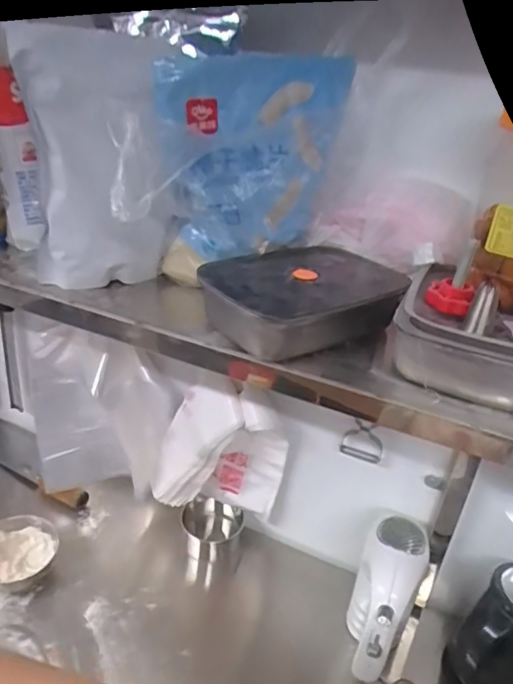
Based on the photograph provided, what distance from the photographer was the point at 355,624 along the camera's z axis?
2.349 feet

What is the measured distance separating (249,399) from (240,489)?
19.1cm

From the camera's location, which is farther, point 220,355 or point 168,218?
point 168,218

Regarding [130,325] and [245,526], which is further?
[245,526]

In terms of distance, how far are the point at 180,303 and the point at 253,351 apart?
13.7 cm

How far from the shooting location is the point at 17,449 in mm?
1005

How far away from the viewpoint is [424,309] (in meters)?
0.468

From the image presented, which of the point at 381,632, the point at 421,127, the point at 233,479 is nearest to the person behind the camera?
the point at 421,127

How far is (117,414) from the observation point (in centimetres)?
82.4

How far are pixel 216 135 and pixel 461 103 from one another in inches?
9.79

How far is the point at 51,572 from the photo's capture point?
76.0 centimetres

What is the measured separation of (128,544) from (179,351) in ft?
1.798

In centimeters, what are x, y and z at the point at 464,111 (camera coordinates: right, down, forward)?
(20.6, -22.8, 52.8)

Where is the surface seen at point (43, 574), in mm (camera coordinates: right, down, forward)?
(-294, 320, 736)

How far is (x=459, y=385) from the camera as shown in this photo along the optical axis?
1.377 feet

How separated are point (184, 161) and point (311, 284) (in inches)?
5.95

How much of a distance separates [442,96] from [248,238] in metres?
0.234

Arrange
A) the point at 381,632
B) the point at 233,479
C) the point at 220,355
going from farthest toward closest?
the point at 233,479 → the point at 381,632 → the point at 220,355

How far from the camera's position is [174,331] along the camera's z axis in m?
0.487

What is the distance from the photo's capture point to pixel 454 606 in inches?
29.86

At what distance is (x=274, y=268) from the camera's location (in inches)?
20.05

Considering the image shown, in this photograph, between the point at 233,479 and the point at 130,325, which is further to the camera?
the point at 233,479

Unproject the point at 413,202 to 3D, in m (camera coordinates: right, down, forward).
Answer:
(0.154, -0.137, 0.524)
